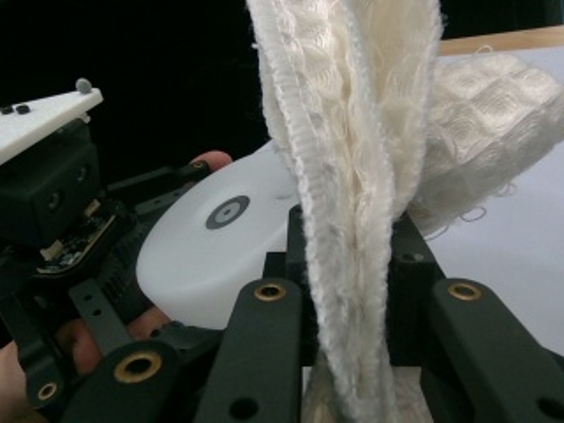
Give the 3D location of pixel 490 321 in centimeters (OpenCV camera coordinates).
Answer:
(3.5, 1.8, 6.1)

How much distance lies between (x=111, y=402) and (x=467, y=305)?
5.7 cm

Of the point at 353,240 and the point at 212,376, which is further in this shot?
the point at 353,240

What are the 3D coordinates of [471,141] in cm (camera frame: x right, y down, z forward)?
(4.8, -1.8, 9.4)

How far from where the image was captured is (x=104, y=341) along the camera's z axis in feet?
0.53

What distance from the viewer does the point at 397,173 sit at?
8.2cm

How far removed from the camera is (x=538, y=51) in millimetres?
378

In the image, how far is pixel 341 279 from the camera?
0.07 m

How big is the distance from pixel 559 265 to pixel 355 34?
19.9 centimetres

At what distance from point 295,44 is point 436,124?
4.3 cm

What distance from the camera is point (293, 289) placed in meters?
0.07

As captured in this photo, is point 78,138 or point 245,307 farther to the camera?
point 78,138

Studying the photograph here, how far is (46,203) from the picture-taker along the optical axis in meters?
0.17

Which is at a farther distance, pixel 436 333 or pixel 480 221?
pixel 480 221

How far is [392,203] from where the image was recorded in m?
0.07

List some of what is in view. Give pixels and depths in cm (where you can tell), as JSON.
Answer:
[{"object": "cloth", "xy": [355, 175], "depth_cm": 7.7}, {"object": "puck light", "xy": [214, 233]}]

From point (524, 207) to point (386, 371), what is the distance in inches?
8.79

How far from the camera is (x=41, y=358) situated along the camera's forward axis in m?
0.16
